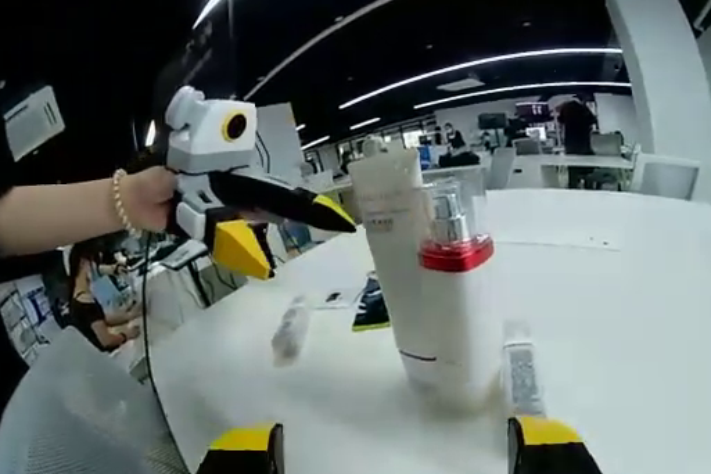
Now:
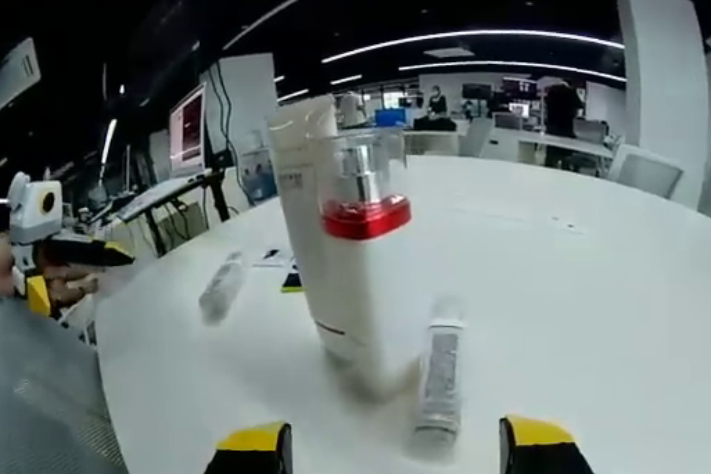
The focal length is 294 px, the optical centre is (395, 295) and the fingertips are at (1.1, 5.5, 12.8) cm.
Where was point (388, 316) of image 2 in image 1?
[479, 338]
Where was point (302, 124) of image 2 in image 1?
[390, 174]
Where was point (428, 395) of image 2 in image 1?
[516, 402]
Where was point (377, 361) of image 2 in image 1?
[469, 380]
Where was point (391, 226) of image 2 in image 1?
[481, 260]
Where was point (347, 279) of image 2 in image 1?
[442, 309]
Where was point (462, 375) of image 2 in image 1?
[538, 386]
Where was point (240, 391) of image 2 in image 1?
[322, 422]
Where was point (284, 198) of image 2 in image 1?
[372, 242]
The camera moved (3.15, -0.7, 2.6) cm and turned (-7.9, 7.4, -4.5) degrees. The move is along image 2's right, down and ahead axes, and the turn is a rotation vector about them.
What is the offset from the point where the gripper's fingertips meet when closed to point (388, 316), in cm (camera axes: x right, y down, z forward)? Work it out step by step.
Same point in image 1: (479, 338)
Lens distortion: small
With the camera's turn undone = (479, 338) rotated by (7.9, -7.4, 4.5) degrees = (437, 301)
Disparity in x = 437 - 388 = 49 px
Pixels from centre = 437 - 395 = 42 px
Depth = (focal length * move right - pixels from centre * move ahead) / disparity = (294 * 3.15 - 42 * 2.6) / 49 = (926.1 - 109.2) / 49 = 816.9 / 49 = 16.7 cm
Right of the camera = (x - centre x) * depth / focal length = (388 - 395) * 16.7 / 294 = -0.4 cm
Down from the camera = (y - centre y) * depth / focal length = (316 - 295) * 16.7 / 294 = 1.2 cm
From the fingertips = (right, down, depth) - fingertips = (-0.4, 1.2, 16.7) - (1.1, 5.5, 12.8) = (-1.5, -4.3, 3.9) cm
Between the fingers? no
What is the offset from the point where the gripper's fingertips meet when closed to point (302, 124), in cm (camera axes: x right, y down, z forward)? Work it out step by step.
Same point in image 1: (390, 174)
Lens distortion: too large to triangulate
Depth ~ 13.5 cm
Right of the camera ~ -5.1 cm
Down from the camera ~ -9.4 cm
From the fingertips = (right, down, depth) - fingertips = (-5.1, -9.4, 13.5) - (1.1, 5.5, 12.8) = (-6.2, -14.9, 0.7) cm
Between the fingers? no
